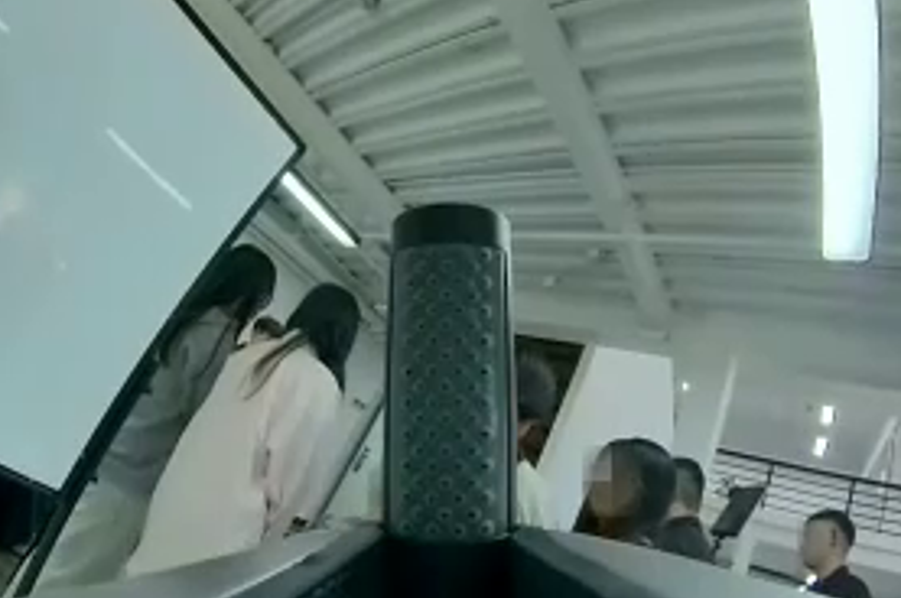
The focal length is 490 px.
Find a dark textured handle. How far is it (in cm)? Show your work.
Pixel: (447, 401)
Endpoints: (448, 206), (448, 541)
Apparent size = 541 − 206 = 335 px
True size ≈ 7.0 cm
Depth = focal length × true size ÷ apparent size = 490 × 7.0 ÷ 335 = 10.2 cm
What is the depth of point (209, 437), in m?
1.07
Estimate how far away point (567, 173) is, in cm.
241.4
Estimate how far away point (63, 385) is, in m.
0.73
